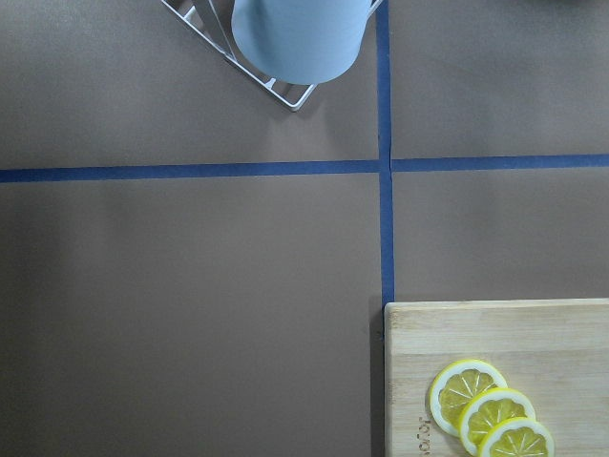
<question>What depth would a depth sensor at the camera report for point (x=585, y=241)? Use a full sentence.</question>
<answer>Point (x=585, y=241) lies at roughly 0.345 meters from the camera.</answer>
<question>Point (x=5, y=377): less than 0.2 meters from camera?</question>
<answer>no</answer>
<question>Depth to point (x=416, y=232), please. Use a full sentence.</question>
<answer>Point (x=416, y=232) appears at a camera distance of 0.344 meters.</answer>
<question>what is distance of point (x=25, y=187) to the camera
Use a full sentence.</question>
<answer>Point (x=25, y=187) lies at roughly 0.341 meters from the camera.</answer>
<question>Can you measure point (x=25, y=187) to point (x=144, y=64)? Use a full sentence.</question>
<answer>Between point (x=25, y=187) and point (x=144, y=64), the distance is 0.132 meters.</answer>
